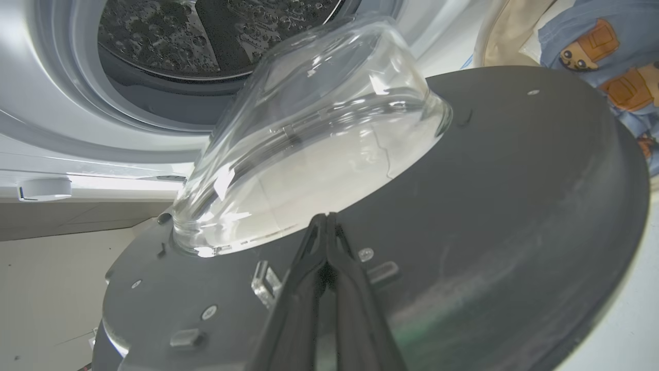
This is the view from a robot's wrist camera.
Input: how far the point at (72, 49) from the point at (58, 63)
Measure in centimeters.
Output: about 1.5 centimetres
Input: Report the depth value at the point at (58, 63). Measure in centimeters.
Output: about 16.5 centimetres
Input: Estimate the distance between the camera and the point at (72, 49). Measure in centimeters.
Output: about 16.3 centimetres
